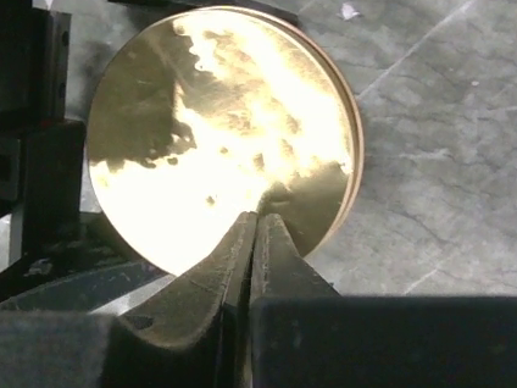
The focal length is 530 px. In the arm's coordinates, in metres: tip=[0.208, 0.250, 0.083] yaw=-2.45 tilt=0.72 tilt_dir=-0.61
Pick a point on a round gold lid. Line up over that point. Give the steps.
Round gold lid: pixel (226, 120)
Where the gripper would land: (307, 171)
Offset right in the picture ≈ -0.011 m
Offset up in the picture ≈ 0.029 m
Picture right, in the arm's axes = (cos(yaw), sin(yaw)) = (cos(-2.45), sin(-2.45)) = (-0.770, -0.638)
Picture up, in the arm's axes = (-sin(yaw), cos(yaw)) = (0.638, -0.770)
Move = offset right · picture right + offset up · picture up = -0.011 · (-0.770, -0.638) + 0.029 · (0.638, -0.770) = (0.027, -0.015) m
Target = tip + move = (0.208, 0.250) + (0.027, -0.015) = (0.235, 0.235) m
Length of the move = √(0.027² + (-0.015)²) = 0.031 m
Lined up before moving (within 0.02 m)? 0.031 ≥ 0.02, so no
